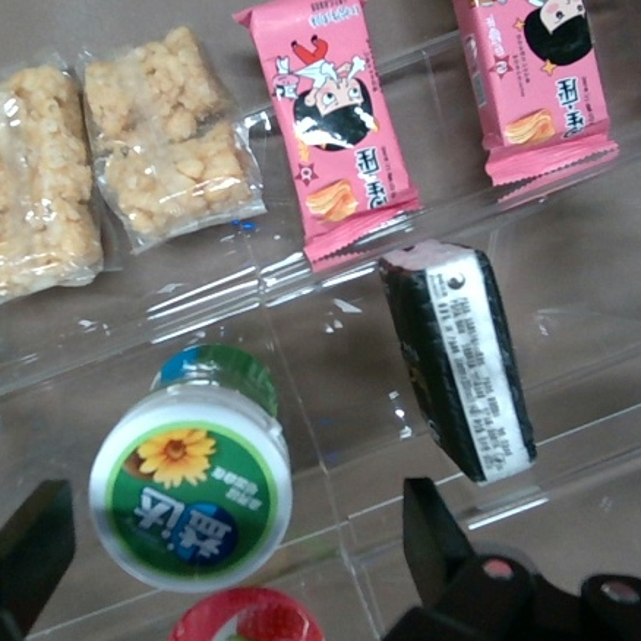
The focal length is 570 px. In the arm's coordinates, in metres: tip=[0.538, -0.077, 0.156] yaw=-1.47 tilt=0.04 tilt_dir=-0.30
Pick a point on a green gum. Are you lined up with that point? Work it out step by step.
Green gum: pixel (189, 490)
Going straight down, the gripper lands at: (243, 484)
Gap right in the picture ≈ -0.014 m
Gap up in the picture ≈ 0.000 m
Picture right, in the arm's axes = (cos(yaw), sin(yaw)) = (cos(-1.47), sin(-1.47)) = (0.101, -0.995)
Picture up, in the arm's axes = (-sin(yaw), cos(yaw)) = (0.995, 0.101)
Move = gap right × picture right + gap up × picture up = -0.014 × (0.101, -0.995) + 0.000 × (0.995, 0.101) = (-0.001, 0.014) m
Target = tip + move = (0.538, -0.077) + (-0.001, 0.014) = (0.537, -0.063) m
Distance to move = √((-0.001)² + 0.014²) = 0.014 m
Lined up (within 0.02 m)? 0.014 < 0.02, so yes
